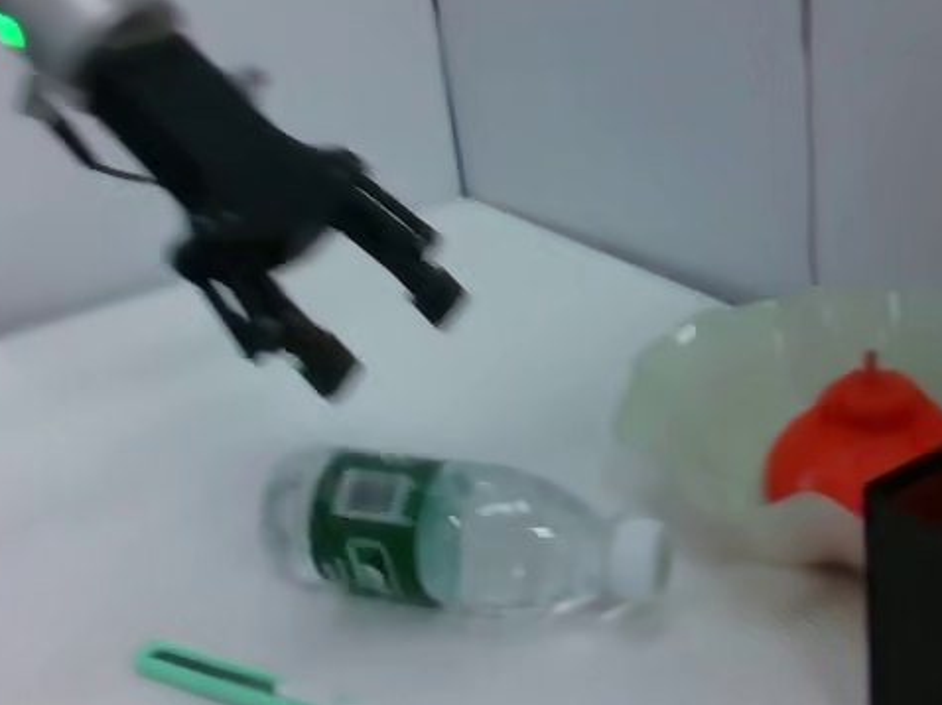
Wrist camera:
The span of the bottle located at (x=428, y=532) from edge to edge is 6 centimeters.
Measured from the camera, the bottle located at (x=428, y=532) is 49 centimeters away.
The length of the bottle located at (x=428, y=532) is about 18 centimeters.
